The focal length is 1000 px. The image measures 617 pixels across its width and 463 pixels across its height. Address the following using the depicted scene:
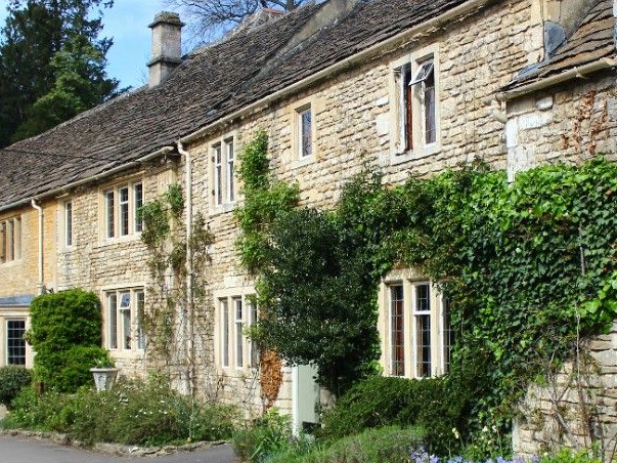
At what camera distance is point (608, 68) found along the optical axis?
1090 cm

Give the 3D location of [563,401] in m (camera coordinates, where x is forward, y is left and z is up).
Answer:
(11.37, -2.96, -1.96)

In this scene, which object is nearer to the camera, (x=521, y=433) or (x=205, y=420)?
(x=521, y=433)

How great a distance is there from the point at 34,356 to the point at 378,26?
612 inches

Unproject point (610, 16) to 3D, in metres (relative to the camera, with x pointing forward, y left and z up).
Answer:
(11.59, -3.52, 2.50)

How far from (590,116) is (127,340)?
17.4m

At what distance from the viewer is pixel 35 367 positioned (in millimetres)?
27699

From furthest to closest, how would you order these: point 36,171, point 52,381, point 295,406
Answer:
point 36,171 > point 52,381 > point 295,406

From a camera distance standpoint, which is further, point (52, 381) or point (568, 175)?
point (52, 381)

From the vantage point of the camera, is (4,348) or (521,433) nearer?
(521,433)

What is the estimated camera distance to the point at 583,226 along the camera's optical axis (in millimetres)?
11017

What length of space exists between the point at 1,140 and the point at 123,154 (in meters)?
31.0

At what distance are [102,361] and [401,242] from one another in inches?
545

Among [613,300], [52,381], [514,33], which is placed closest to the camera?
[613,300]

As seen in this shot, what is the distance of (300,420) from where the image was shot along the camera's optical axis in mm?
18445

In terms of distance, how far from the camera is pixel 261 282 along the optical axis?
18.7 metres

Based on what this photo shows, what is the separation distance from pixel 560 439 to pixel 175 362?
44.2 ft

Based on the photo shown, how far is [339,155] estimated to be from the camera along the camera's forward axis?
56.8 feet

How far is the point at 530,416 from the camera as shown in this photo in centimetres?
1187

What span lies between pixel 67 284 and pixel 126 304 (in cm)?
368

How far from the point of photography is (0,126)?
2206 inches

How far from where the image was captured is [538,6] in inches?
512

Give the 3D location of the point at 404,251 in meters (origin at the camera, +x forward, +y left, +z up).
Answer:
(14.77, -1.43, -0.30)
